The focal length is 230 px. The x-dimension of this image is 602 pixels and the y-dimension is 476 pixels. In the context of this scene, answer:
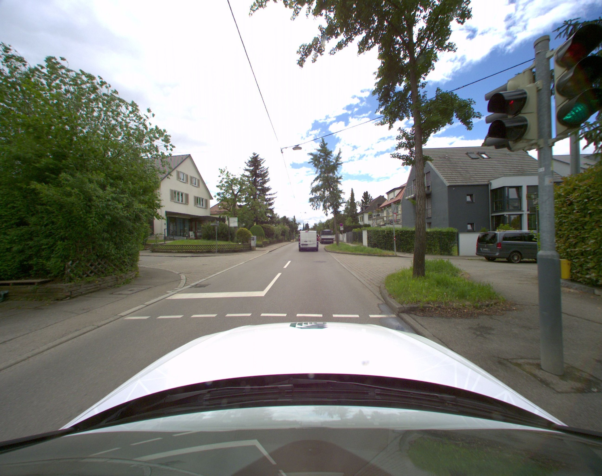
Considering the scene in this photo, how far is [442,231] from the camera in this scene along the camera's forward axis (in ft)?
54.9

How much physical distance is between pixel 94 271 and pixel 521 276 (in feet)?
43.2

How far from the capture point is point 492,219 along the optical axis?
21.4 metres

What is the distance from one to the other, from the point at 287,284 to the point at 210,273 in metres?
4.53

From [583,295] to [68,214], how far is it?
11.8 meters

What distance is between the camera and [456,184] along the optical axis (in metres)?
21.5

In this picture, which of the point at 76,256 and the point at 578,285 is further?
the point at 76,256

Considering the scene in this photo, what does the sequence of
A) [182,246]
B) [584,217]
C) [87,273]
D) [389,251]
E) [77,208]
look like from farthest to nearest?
[182,246] → [389,251] → [87,273] → [77,208] → [584,217]

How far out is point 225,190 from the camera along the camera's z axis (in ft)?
112

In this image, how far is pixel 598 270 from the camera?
15.6 ft

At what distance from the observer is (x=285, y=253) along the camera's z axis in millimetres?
19038

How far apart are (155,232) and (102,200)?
2.01 m

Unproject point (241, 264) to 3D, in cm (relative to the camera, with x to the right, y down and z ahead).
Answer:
(-354, 153, 1246)

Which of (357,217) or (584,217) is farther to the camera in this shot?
(357,217)

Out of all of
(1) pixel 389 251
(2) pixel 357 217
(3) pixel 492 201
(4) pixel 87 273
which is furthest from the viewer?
(2) pixel 357 217

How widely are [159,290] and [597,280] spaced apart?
10660 mm

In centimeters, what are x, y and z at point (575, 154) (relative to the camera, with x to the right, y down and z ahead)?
(1040, -311, 868)

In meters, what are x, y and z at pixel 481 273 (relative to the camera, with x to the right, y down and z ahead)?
(6.59, 1.35, 8.41)

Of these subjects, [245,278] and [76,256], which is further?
[245,278]

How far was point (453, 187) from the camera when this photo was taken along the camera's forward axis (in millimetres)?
21557

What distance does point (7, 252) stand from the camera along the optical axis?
5672 millimetres

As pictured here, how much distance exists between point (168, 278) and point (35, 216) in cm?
365

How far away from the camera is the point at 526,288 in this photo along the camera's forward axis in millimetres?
5561
